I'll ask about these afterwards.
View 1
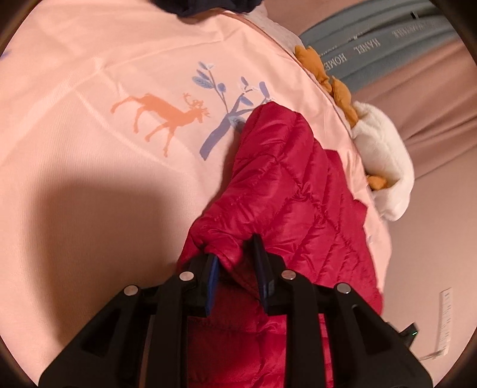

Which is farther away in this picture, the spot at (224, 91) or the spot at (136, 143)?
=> the spot at (224, 91)
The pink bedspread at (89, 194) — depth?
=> about 7.4 cm
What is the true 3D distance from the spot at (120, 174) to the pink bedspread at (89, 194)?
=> about 2.2 cm
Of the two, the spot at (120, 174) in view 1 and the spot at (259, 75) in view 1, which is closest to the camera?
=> the spot at (120, 174) in view 1
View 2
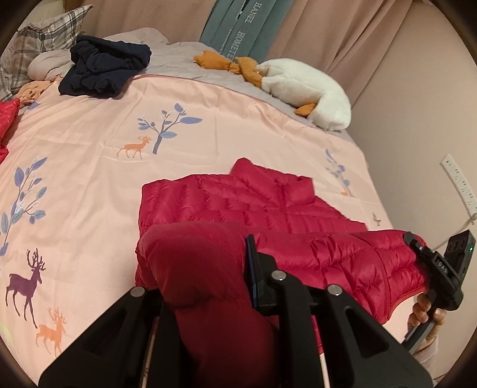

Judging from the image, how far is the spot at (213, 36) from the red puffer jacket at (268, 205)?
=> about 116.4 cm
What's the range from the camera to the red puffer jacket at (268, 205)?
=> about 32.8 cm
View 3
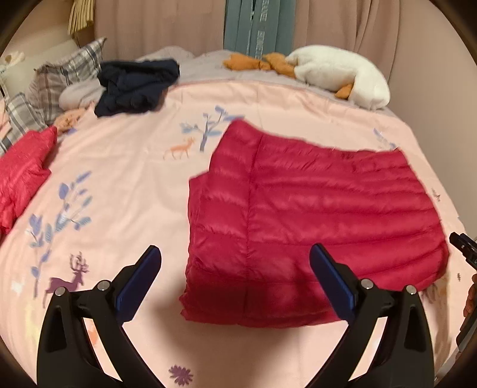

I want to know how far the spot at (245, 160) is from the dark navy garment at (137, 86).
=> about 46.1 cm
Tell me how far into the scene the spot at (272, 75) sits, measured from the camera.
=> about 61.6 cm
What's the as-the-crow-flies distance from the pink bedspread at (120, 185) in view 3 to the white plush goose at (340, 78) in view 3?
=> about 79.2 cm
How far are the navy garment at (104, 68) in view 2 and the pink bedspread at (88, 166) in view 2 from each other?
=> about 33.3 cm
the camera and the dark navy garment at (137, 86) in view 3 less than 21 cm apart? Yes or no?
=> no
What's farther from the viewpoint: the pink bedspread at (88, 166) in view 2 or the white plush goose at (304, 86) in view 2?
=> the white plush goose
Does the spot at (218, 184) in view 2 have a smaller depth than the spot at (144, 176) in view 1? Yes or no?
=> no
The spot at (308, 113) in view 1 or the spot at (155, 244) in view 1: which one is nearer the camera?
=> the spot at (155, 244) in view 1
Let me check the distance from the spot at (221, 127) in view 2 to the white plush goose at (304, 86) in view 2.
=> about 42.0 cm
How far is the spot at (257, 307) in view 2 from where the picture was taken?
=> about 6.4 cm
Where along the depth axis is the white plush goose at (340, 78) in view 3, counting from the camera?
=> about 52.3 cm
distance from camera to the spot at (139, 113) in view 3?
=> about 47.5 cm
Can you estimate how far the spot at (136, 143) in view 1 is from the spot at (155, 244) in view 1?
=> about 6.4 cm
